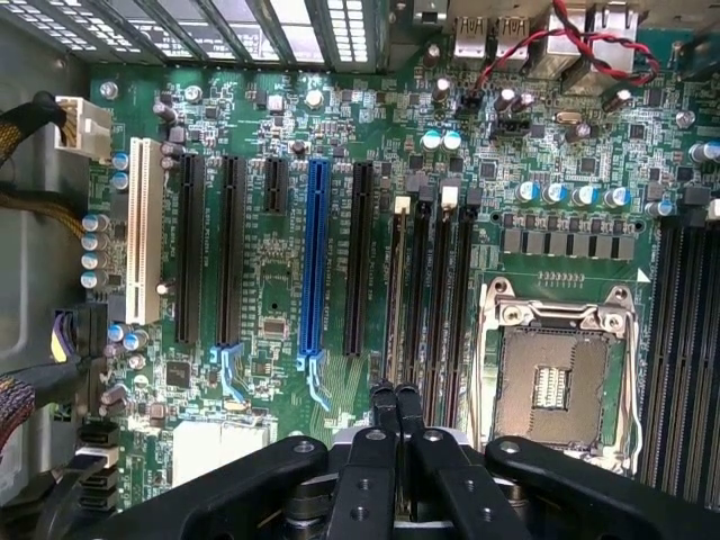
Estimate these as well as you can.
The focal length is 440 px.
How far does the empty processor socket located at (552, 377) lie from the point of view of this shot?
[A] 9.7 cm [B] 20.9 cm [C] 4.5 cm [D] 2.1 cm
[B]

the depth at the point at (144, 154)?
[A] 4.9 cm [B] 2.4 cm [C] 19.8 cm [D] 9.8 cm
[C]

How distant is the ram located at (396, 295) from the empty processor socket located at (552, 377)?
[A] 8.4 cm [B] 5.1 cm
[A]

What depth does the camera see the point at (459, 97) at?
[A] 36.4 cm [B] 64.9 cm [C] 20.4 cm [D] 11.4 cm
[C]

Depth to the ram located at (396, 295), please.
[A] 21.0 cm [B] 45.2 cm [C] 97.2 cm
[A]

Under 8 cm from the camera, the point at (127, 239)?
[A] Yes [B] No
[B]

